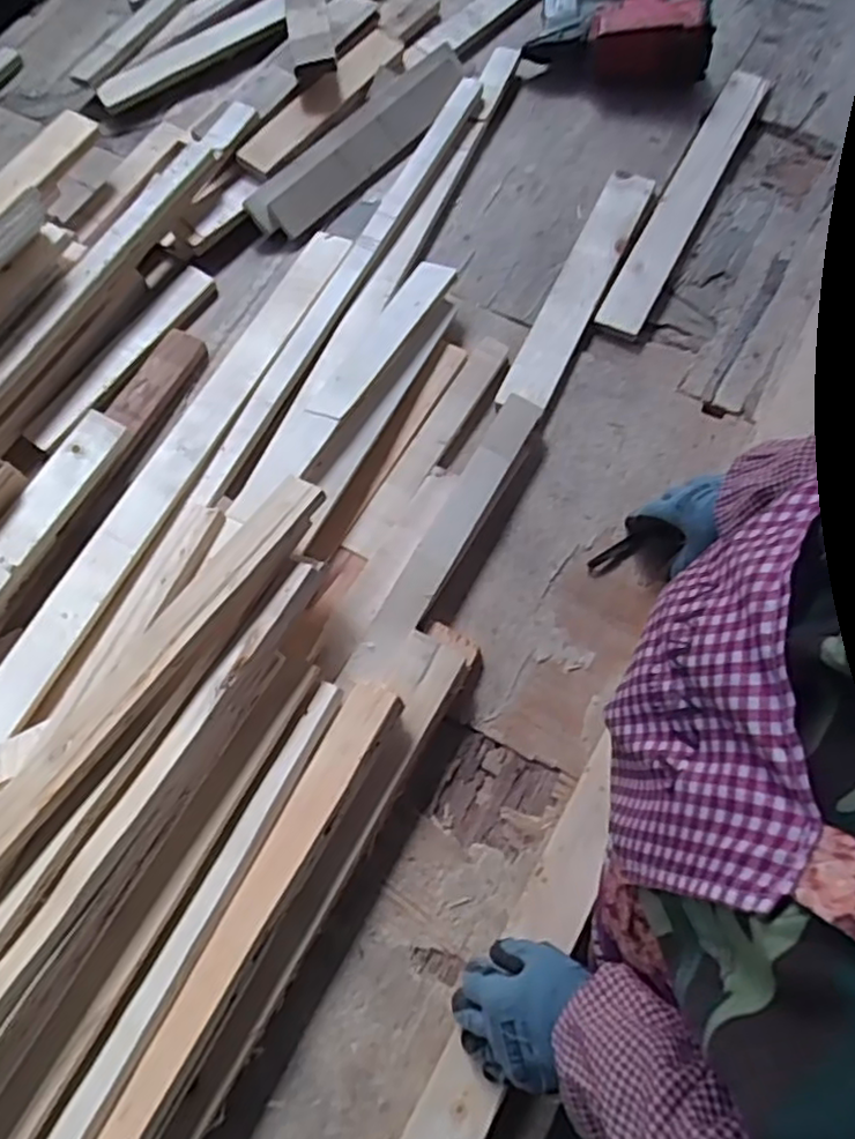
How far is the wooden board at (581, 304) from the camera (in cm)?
87.5
